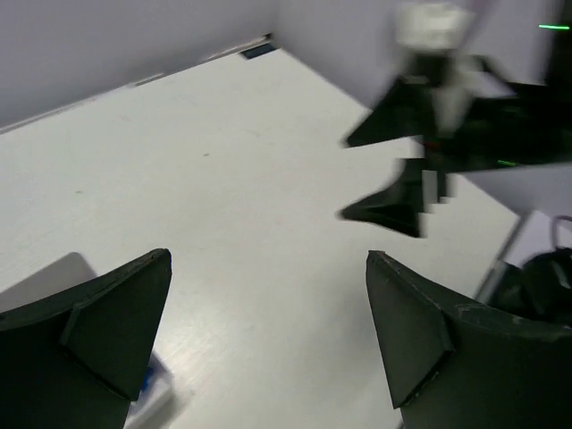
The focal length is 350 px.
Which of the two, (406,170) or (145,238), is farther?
(145,238)

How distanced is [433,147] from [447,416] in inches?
7.79

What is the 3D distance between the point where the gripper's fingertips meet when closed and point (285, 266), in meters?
0.371

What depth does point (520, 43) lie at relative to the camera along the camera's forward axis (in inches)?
23.14

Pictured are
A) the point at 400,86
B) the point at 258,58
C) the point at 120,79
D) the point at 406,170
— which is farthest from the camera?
the point at 258,58

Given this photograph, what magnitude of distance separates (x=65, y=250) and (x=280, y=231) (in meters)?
0.299

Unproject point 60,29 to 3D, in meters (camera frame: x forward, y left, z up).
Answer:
(0.545, 0.344, 0.295)

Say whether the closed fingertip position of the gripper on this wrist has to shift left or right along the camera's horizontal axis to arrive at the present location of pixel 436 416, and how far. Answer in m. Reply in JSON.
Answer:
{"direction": "right", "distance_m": 0.043}

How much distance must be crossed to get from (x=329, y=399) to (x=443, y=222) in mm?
383

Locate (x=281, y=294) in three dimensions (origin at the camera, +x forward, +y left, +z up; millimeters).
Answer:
(490, -4, -107)

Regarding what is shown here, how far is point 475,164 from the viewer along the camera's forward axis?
0.263m

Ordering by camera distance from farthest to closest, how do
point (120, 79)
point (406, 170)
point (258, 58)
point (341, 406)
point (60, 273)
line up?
1. point (258, 58)
2. point (120, 79)
3. point (341, 406)
4. point (60, 273)
5. point (406, 170)

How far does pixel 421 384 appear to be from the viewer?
9.1 cm

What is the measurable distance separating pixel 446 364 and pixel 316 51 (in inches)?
35.83

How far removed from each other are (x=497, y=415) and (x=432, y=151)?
206mm

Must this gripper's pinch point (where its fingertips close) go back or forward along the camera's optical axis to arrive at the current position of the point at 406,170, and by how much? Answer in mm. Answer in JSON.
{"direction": "forward", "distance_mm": 93}

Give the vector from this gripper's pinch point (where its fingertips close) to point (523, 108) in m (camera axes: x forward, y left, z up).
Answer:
(0.094, -0.176, 0.093)

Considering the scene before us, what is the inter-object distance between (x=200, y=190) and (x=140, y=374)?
46.3 centimetres

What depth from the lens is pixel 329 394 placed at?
0.427 m

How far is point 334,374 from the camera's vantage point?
442mm

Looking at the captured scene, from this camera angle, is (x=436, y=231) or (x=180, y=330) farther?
(x=436, y=231)

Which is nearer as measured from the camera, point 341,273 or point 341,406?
point 341,406

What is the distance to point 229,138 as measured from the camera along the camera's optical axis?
0.647 m

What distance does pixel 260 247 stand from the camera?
52.8 centimetres

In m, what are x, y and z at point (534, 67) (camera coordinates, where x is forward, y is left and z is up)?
(0.593, -0.435, 0.257)

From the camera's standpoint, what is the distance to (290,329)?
464 mm

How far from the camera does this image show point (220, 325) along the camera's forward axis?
448 millimetres
